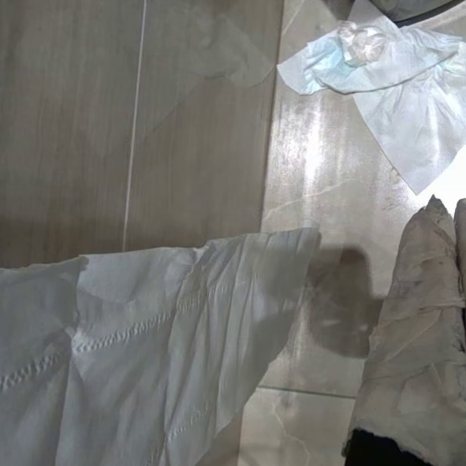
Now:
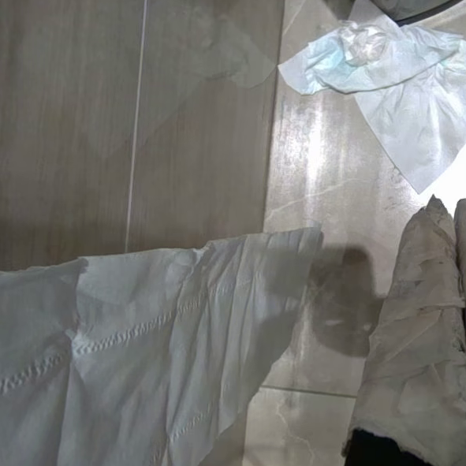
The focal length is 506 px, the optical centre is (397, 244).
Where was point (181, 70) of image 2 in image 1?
[180, 69]
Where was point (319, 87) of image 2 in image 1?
[318, 87]
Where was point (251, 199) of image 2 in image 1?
[249, 199]
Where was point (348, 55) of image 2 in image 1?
[347, 56]
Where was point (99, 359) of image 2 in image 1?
[98, 358]
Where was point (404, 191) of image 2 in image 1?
[401, 192]
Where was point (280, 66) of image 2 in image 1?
[279, 66]
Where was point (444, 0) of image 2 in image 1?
[443, 1]
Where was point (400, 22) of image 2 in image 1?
[399, 23]
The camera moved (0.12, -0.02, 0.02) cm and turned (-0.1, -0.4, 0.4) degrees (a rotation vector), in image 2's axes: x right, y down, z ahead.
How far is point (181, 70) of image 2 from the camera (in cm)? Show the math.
In image 1: (180, 69)
Lens distortion: small
With the camera's turn undone = (180, 69) rotated by (0.1, 0.4, -0.4) degrees = (183, 70)
Shift in x = 183 - 181 = 2 px, too small to triangulate
Depth ≈ 36.5 cm
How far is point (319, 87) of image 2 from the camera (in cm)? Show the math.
In image 1: (318, 87)
Lens distortion: small
With the camera's turn undone = (318, 87) rotated by (0.1, 0.4, -0.4) degrees = (320, 87)
Shift in x = 320 - 319 = 1 px, too small to triangulate
Depth ≈ 58.4 cm
